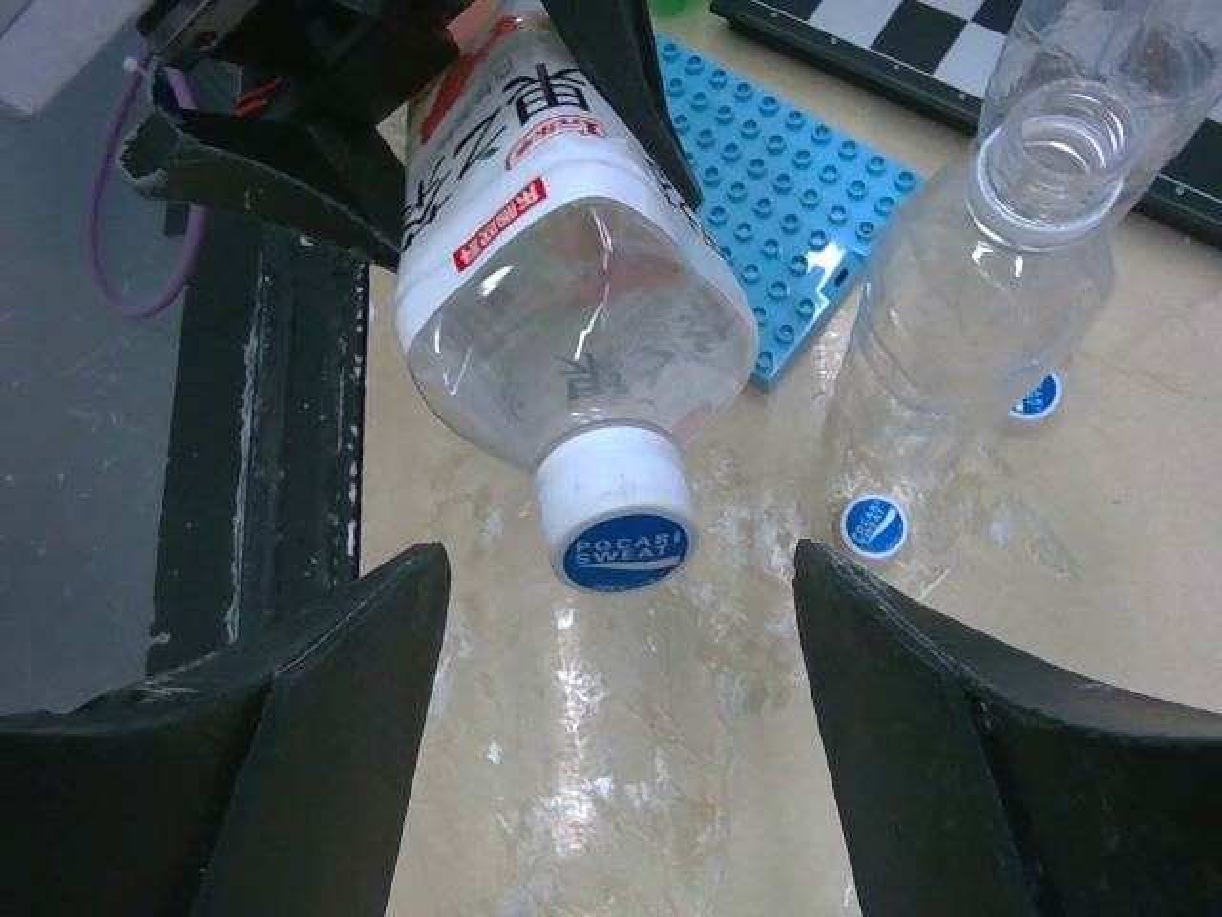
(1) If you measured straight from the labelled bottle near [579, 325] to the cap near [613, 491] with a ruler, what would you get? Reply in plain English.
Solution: About 1.5 inches, straight-line.
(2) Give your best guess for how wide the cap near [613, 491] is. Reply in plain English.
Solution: I'd put it at 1.1 inches.
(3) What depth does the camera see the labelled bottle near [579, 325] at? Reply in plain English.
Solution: I'd say 6.1 inches.
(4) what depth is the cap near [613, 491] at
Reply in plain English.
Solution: Looks like 5.4 inches.
